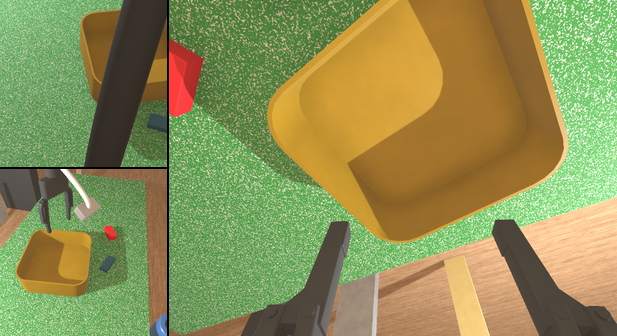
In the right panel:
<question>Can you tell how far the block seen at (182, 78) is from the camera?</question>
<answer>approx. 10.9 inches</answer>
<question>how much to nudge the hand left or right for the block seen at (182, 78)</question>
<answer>left 11.1 inches</answer>
